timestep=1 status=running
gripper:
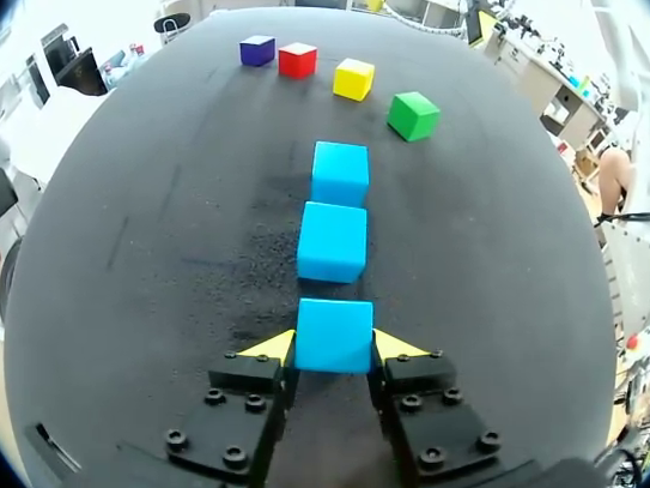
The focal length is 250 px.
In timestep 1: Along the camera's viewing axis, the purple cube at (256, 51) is 21.6 cm out.
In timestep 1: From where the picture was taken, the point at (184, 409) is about 9.8 cm away.
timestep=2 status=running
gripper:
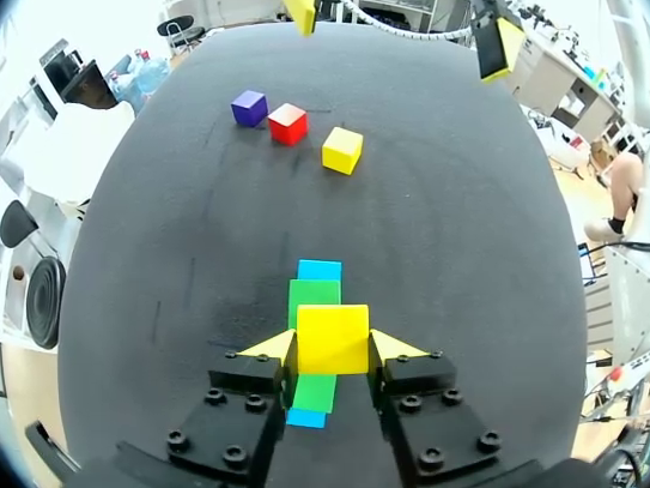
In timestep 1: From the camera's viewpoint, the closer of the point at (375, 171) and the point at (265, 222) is the point at (265, 222).
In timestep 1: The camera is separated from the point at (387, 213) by 15.9 cm.
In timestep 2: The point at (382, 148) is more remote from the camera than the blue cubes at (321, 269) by 7.9 cm.
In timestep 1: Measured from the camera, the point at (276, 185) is 16.2 cm away.
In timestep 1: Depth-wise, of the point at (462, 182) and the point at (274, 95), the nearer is the point at (462, 182).
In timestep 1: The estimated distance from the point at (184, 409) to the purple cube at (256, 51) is 32.7 cm.
